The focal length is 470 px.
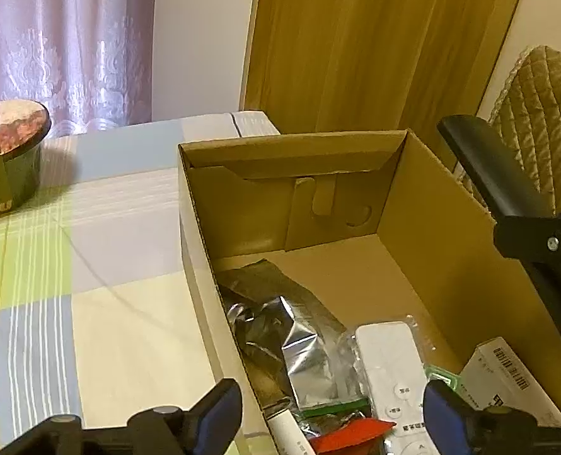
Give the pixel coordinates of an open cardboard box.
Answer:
[199, 250]

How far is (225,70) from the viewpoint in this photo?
2.390 ft

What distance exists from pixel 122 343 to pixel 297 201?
0.625ft

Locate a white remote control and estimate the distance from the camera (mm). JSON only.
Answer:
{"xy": [396, 370], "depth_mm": 280}

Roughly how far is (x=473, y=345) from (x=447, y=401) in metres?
0.269

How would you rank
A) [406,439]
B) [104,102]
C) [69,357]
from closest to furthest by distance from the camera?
[406,439]
[69,357]
[104,102]

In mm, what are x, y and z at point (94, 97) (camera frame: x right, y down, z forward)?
(-613, -434, 1423)

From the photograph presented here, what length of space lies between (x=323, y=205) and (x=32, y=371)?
287 millimetres

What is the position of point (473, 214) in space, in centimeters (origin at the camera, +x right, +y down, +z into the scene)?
(14.3, -1.2, 33.2)

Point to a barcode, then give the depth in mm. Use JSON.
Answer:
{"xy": [508, 377], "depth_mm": 279}

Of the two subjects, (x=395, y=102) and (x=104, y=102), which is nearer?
(x=395, y=102)

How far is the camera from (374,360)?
0.285 m

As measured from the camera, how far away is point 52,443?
0.080 metres

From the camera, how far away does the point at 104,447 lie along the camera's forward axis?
0.083 meters

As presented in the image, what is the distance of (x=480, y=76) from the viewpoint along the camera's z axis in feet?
2.671

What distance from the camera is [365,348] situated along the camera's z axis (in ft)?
0.955

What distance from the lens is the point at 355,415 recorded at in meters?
0.264

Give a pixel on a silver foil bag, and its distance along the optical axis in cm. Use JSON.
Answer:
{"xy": [281, 332], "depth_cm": 30.4}

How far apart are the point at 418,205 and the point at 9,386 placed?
14.71 inches

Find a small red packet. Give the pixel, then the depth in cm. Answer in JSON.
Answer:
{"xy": [351, 433], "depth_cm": 24.4}

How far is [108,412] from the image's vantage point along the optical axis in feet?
1.033

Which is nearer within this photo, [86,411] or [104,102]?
[86,411]
